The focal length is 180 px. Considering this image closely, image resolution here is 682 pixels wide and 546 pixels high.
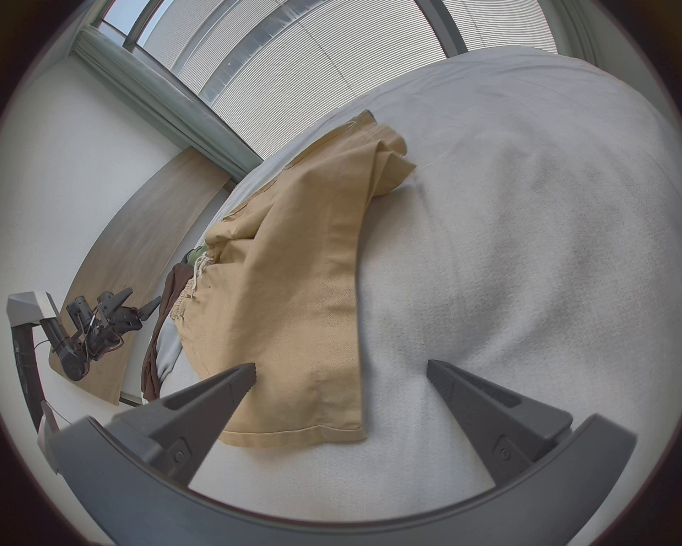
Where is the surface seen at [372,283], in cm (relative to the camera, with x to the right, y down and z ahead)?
(2.0, 0.7, 11.3)

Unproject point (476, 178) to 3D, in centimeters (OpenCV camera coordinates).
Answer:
(9.3, -6.5, 10.0)

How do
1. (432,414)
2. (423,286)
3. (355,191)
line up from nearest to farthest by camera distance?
(432,414)
(423,286)
(355,191)

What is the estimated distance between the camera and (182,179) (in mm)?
845

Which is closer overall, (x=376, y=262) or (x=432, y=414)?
(x=432, y=414)

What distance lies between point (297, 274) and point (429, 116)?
0.843 feet

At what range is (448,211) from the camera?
103mm

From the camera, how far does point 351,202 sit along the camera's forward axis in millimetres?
116

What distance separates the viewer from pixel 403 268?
10.5 centimetres

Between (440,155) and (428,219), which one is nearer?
(428,219)

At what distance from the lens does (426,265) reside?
0.097 m

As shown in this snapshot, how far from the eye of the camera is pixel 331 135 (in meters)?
0.274

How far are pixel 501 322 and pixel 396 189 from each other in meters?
0.123

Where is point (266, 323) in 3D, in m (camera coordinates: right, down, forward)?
(-0.047, 0.032, 0.110)

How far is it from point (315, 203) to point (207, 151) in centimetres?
142.5

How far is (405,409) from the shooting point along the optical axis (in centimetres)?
6.8

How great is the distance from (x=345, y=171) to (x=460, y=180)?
0.081 metres

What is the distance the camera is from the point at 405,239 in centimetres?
11.4

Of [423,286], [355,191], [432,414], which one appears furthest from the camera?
[355,191]

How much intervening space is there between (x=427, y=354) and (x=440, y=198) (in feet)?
0.326

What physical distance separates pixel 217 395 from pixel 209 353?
7.77 inches

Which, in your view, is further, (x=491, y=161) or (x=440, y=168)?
(x=440, y=168)

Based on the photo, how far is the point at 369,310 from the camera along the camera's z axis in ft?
0.347
